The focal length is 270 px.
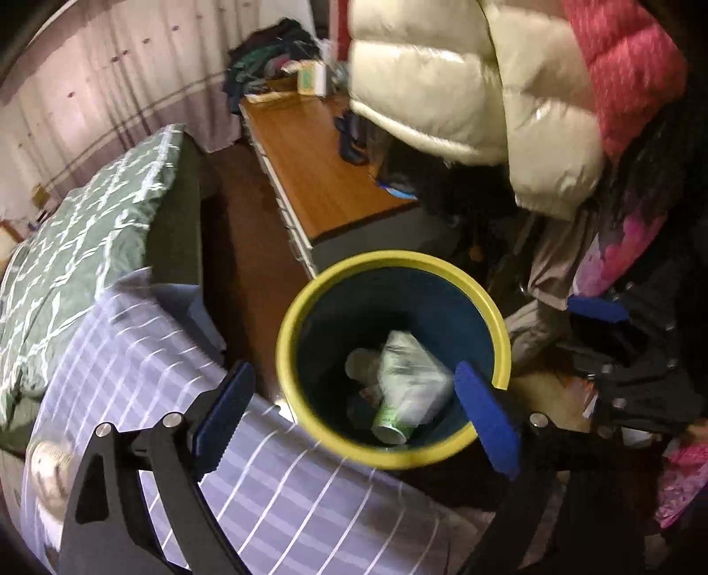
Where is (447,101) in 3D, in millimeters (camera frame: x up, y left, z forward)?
(192, -98, 213)

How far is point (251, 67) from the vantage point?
127.1 cm

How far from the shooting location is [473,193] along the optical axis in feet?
1.140

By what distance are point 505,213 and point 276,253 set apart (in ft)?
3.811

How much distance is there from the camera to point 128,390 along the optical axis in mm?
187

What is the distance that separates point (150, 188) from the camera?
2.517 ft

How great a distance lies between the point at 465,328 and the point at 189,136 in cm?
197.5

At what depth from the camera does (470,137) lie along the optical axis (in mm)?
234

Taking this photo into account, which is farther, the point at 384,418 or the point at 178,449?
the point at 384,418

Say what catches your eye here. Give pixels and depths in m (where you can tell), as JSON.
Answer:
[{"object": "grey checked sheet", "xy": [275, 500], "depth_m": 0.142}, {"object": "cream puffer jacket", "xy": [478, 89], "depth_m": 0.182}, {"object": "green can", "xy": [390, 425], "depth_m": 0.337}, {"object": "crumpled wrapper", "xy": [412, 372], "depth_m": 0.327}, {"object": "green quilt", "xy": [80, 230]}, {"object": "wooden desk", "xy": [310, 164], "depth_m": 0.694}]

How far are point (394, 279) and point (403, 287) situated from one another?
18 millimetres

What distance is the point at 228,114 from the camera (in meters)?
1.959

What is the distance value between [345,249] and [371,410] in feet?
1.099

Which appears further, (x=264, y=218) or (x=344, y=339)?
(x=264, y=218)

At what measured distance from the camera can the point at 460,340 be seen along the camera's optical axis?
1.063 feet

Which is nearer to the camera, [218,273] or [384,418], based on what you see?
[384,418]

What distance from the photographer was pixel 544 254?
0.982 ft

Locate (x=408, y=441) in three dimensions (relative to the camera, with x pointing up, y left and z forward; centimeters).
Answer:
(-21.3, -8.1, 33.9)
